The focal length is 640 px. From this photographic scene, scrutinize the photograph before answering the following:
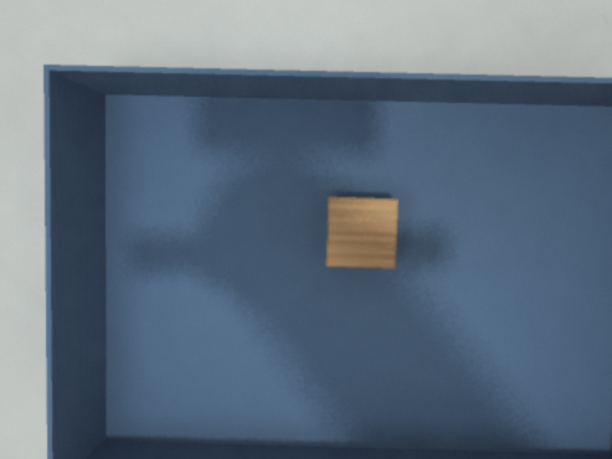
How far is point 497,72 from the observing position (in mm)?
283

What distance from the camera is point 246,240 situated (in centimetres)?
29.0

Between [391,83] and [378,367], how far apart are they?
128 mm

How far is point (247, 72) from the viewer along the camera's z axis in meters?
0.23

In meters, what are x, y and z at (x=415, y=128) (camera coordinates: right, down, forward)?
(0.049, -0.045, 0.283)

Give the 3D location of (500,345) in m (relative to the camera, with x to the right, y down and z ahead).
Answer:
(0.089, 0.053, 0.286)

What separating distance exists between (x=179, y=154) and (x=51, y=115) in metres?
0.06

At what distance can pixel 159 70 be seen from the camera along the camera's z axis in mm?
233

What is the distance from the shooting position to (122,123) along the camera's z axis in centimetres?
29.1

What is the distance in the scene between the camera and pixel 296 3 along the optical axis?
0.29 m

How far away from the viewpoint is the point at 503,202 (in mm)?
283

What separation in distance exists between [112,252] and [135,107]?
66 millimetres

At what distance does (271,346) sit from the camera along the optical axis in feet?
0.96
